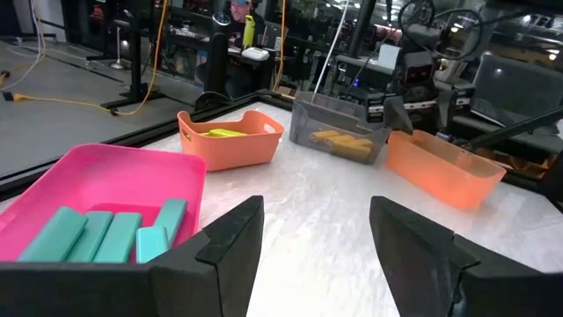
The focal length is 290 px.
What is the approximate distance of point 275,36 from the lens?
7.780 ft

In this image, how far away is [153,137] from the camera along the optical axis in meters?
0.454

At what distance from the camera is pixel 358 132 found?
1.773 ft

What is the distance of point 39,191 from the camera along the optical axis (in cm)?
22.9

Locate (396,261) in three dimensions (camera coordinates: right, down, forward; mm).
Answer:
(33, 30, 84)

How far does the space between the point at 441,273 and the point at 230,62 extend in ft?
7.331

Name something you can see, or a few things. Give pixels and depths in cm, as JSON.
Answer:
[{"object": "pink bin", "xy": [106, 176], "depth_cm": 29.7}]

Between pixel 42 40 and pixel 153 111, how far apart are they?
210.8 centimetres

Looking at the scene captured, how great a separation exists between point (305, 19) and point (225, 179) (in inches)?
126.10

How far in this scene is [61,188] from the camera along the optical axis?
25.7 centimetres

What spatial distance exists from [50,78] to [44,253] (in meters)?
3.566

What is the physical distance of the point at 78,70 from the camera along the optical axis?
3.260m

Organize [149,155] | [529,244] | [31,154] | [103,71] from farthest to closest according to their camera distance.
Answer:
[103,71]
[31,154]
[529,244]
[149,155]

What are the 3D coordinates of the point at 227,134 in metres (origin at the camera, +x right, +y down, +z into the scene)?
(-0.091, -0.044, 0.460)

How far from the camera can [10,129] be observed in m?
1.929

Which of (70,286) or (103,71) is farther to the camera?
(103,71)

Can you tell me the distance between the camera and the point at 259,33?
7.755 ft
